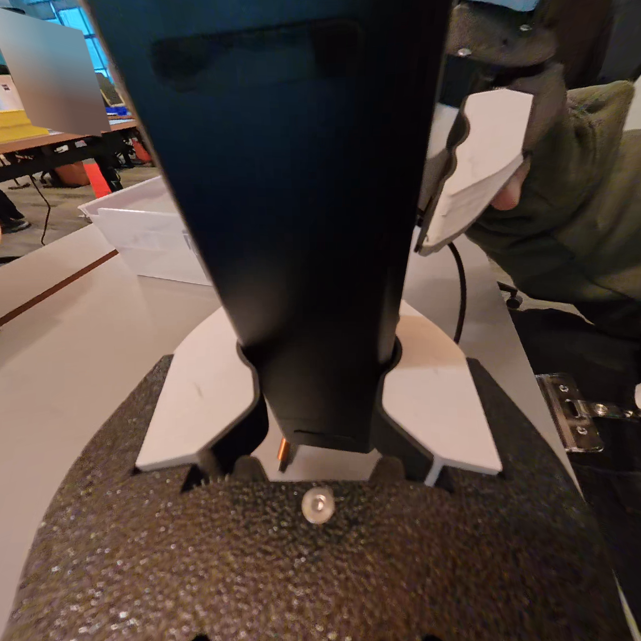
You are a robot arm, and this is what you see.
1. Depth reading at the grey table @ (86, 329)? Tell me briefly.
The grey table @ (86, 329) sits about 0.312 m away.
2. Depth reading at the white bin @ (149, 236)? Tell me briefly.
The white bin @ (149, 236) sits about 0.326 m away.
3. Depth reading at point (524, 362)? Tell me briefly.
Point (524, 362) sits about 0.239 m away.
